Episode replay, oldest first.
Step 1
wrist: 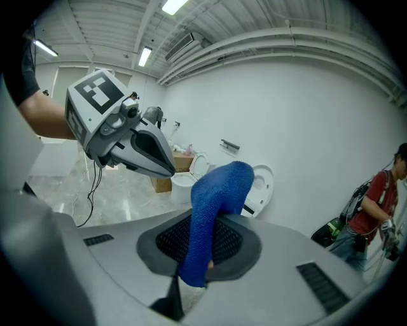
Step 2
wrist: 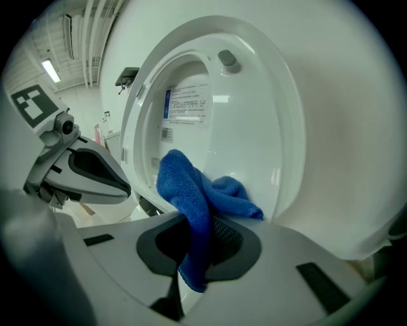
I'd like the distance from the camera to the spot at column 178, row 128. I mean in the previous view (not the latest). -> 8.6 ft.
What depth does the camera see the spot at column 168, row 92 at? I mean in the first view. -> 11.8 ft.
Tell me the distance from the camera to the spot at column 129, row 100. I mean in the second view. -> 0.7 ft.
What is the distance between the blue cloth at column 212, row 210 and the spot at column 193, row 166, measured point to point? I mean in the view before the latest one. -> 5.1 ft.
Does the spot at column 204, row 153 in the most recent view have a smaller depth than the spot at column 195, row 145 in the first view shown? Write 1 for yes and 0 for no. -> 1
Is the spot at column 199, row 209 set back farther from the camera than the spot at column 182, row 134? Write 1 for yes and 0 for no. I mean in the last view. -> 0
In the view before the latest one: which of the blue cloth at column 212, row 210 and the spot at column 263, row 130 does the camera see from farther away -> The spot at column 263, row 130.
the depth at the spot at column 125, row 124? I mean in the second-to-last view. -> 0.4 ft.
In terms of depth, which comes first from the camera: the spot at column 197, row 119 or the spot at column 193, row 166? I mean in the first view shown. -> The spot at column 193, row 166.
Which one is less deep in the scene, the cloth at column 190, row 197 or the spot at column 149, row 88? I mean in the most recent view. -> The cloth at column 190, row 197.
